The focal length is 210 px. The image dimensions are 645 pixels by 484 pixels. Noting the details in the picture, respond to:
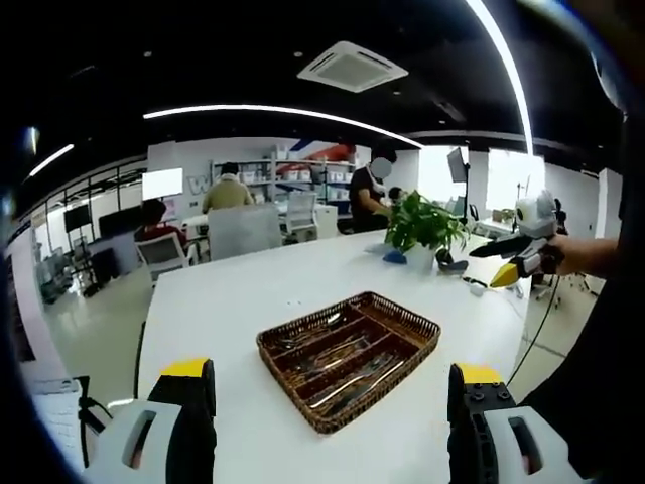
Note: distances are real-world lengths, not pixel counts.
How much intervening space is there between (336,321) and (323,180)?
387.4 centimetres

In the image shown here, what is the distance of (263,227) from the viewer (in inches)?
49.07

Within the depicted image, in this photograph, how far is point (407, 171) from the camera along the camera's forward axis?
5926 mm

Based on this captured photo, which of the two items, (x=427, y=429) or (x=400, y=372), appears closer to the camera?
(x=427, y=429)

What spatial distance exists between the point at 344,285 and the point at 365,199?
3.666ft

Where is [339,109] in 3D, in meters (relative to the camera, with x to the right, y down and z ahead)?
(0.079, -3.233, 3.632)

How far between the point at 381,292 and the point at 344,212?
575.6 centimetres

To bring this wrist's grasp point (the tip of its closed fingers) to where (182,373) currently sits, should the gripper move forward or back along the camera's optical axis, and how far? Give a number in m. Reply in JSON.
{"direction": "back", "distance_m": 0.049}

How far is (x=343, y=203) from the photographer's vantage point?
6.125 meters

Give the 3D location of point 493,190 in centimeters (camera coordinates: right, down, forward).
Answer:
(393.8, -182.8, 401.4)

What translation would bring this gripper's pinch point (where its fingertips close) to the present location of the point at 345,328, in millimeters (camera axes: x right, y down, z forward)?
(25, 98, 348)

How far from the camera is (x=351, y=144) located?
586.4 centimetres

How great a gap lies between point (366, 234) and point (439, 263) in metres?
0.723

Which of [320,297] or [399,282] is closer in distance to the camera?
[320,297]

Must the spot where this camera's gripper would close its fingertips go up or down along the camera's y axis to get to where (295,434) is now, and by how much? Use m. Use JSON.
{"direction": "down", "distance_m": 0.224}

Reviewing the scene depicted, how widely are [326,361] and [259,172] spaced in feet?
18.099

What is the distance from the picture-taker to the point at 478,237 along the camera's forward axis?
5.301 ft

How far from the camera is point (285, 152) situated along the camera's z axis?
487.4 centimetres

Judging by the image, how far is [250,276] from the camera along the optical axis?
0.827 meters

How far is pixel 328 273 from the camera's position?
2.835 feet

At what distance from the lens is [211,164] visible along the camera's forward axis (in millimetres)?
4257

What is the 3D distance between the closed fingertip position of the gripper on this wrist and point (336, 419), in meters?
0.222

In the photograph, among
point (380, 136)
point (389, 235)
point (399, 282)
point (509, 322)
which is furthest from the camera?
point (380, 136)

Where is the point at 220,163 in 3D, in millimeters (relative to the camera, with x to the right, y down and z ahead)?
(-2852, -2465, 4307)

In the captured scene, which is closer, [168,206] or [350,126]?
[168,206]

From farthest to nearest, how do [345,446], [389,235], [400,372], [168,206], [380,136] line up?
[380,136] > [168,206] > [389,235] > [400,372] > [345,446]

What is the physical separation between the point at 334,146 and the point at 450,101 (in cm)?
398.9
